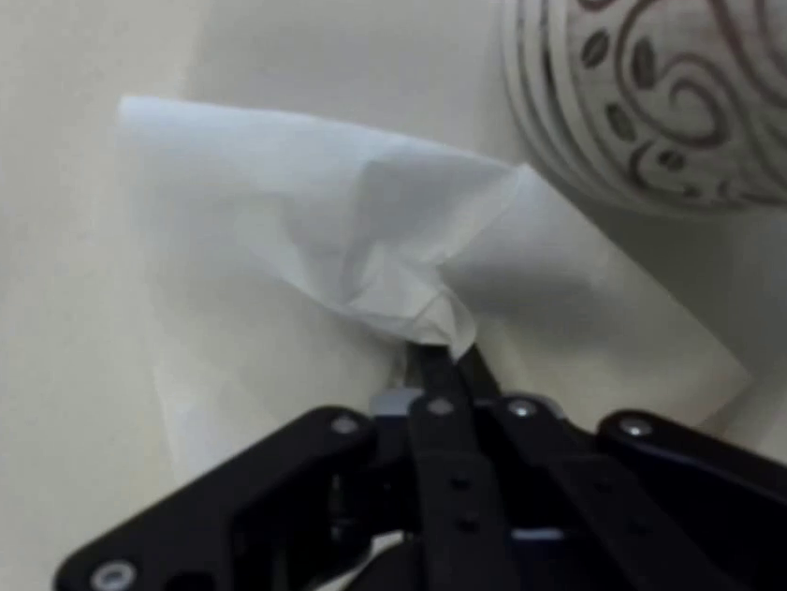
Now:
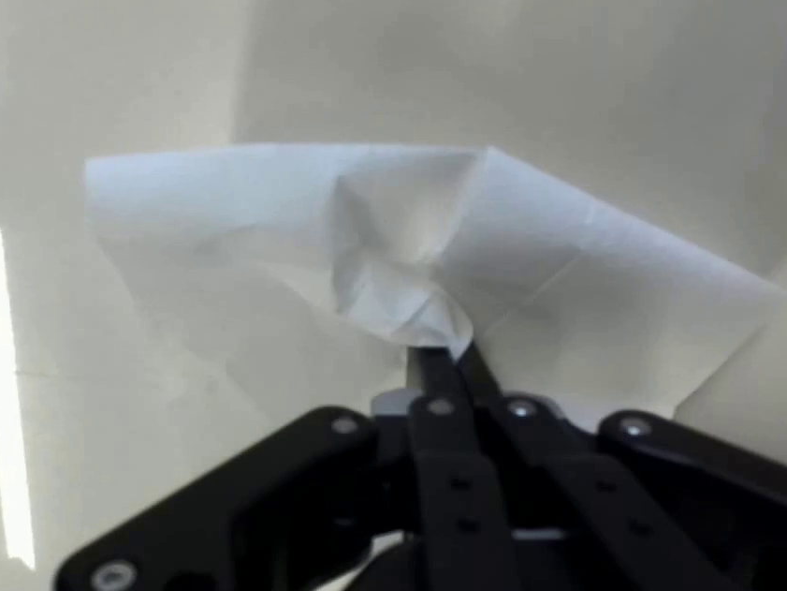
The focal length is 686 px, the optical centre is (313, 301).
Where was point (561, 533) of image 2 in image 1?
on the gripper
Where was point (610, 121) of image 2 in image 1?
hidden
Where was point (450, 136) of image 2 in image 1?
[159, 440]
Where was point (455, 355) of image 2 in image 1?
on the gripper
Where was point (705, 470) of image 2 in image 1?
on the gripper
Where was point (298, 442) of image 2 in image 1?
on the gripper
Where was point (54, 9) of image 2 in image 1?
out of view
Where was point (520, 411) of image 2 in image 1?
on the gripper
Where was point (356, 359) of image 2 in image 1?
moved
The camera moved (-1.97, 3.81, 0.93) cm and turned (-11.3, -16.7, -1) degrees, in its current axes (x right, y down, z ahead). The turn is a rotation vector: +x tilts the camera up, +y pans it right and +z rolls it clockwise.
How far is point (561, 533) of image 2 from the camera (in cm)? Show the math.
In image 1: it moves with the camera, so can't triangulate
Estimated depth ≈ 9.7 cm
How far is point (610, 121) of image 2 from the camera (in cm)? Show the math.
In image 1: hidden, so can't triangulate
Estimated depth ≈ 15.7 cm
